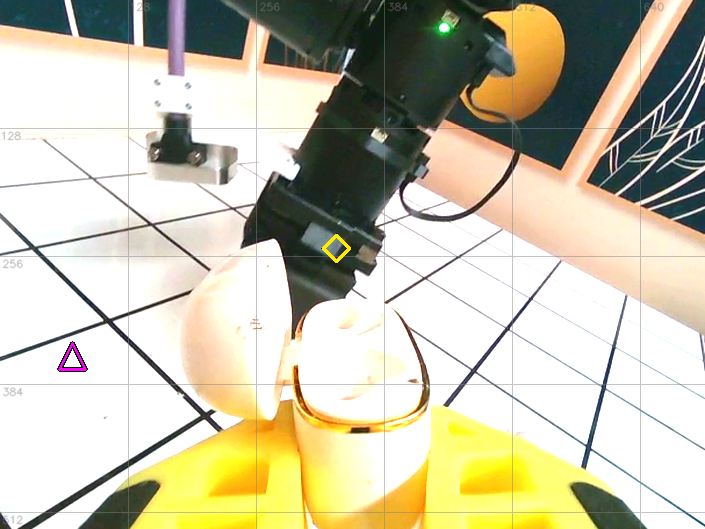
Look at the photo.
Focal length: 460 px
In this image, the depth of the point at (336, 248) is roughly 0.214m.
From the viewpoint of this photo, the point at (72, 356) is 0.271m away.
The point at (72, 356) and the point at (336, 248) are 0.181m apart.
